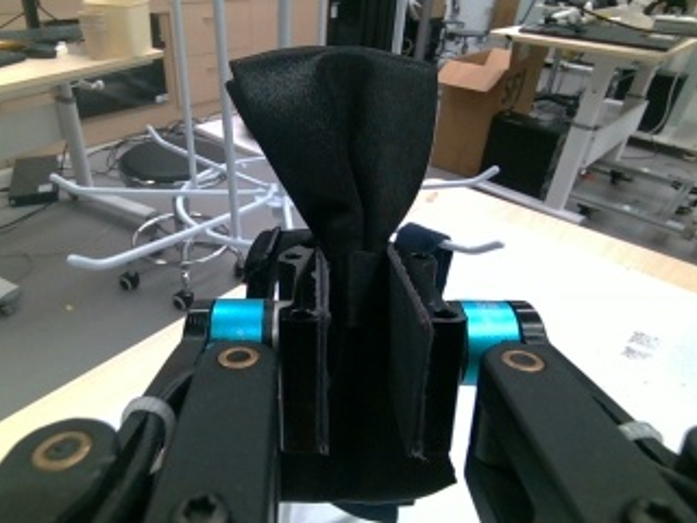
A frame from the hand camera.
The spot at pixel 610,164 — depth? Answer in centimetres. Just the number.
248.0

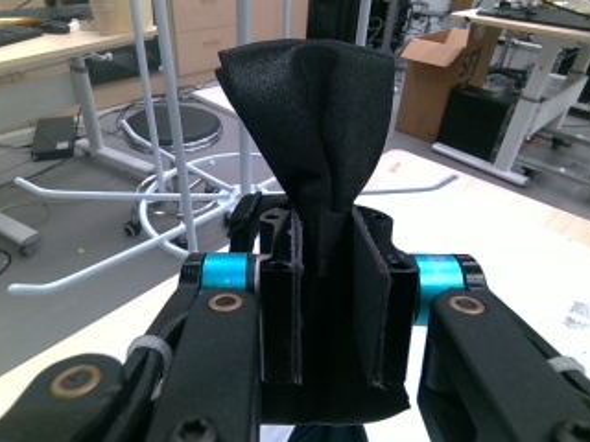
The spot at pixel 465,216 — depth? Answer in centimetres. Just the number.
57.0

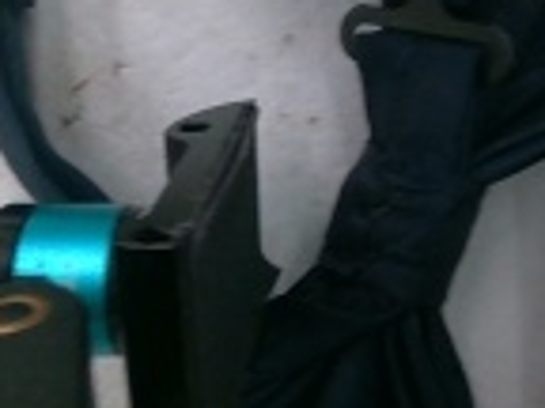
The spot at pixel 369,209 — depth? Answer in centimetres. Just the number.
9.0

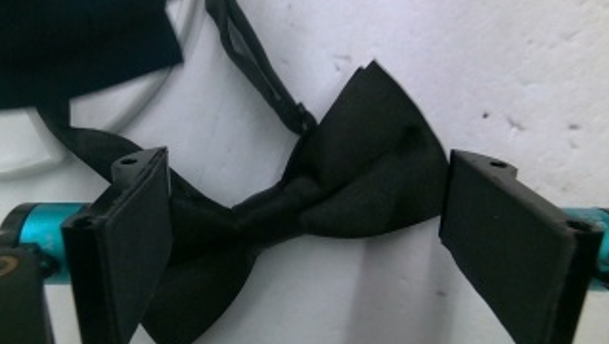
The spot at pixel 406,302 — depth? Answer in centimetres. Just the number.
12.5

